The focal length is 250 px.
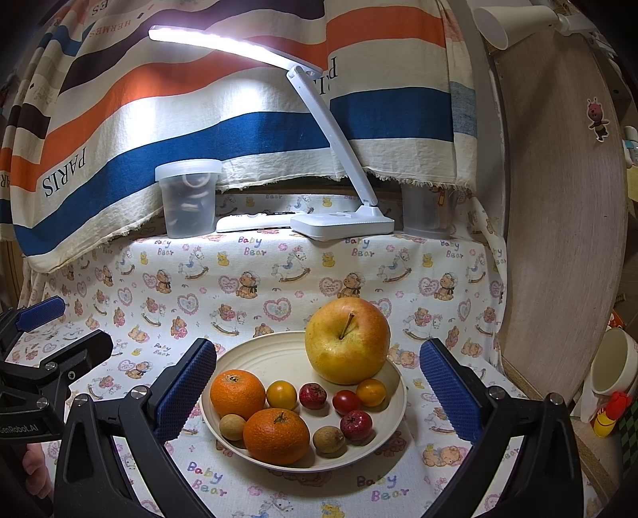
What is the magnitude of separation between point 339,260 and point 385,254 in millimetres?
58

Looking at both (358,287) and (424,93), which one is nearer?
(424,93)

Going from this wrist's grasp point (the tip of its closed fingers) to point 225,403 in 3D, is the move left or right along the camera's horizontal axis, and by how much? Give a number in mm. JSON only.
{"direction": "left", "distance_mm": 79}

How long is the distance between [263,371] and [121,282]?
28.0 cm

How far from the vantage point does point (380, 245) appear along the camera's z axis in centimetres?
30.1

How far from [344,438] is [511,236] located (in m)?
0.338

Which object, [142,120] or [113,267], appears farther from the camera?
[113,267]

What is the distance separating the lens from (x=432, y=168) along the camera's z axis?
24.1cm

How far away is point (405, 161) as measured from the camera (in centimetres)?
25.4

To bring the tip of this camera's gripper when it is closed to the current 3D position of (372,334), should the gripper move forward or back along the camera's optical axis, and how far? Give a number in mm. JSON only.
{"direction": "forward", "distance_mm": 82}

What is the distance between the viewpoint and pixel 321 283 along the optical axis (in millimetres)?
310

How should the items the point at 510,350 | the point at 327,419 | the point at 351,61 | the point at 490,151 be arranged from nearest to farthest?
the point at 327,419 < the point at 351,61 < the point at 510,350 < the point at 490,151

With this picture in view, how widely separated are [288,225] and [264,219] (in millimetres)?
36

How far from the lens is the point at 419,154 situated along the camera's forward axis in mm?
240

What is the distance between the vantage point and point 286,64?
22.4 cm

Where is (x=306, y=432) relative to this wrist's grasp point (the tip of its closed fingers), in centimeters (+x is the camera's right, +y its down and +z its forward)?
(-1.0, 8.5, 2.3)

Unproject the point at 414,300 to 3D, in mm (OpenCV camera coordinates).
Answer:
(128, 42, 308)

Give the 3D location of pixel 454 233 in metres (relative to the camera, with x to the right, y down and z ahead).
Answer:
(0.215, -0.056, 0.344)

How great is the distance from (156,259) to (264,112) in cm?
26.4

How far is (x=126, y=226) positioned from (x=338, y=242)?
307mm

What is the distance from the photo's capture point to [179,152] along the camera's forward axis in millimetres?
328

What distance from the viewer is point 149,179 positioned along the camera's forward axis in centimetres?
28.7

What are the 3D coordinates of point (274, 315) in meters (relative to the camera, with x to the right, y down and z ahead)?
(-0.059, 0.062, 0.320)

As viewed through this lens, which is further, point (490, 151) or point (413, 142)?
point (490, 151)

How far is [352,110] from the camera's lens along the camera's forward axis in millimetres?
261

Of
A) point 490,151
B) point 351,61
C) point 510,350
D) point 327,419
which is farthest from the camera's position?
point 490,151

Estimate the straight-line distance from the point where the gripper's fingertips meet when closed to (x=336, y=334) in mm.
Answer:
106
